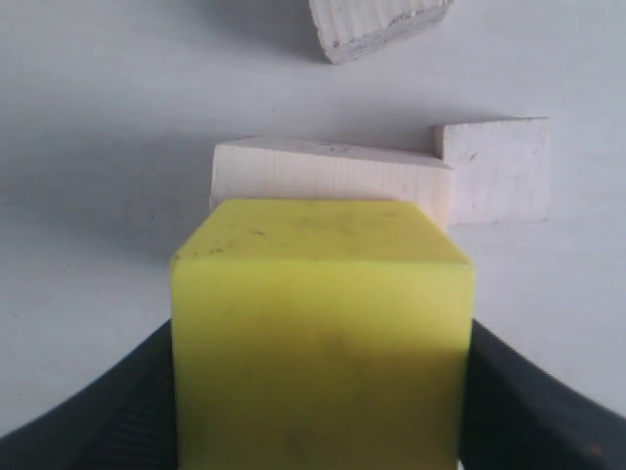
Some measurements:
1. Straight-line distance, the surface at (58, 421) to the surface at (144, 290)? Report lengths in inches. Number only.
7.7
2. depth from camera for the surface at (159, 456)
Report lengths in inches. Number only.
3.9
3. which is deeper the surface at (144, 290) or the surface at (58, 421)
surface at (144, 290)
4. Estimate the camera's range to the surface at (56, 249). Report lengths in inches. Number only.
10.4
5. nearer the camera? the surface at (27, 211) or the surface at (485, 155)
surface at (485, 155)
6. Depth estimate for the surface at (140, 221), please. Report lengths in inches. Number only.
10.0
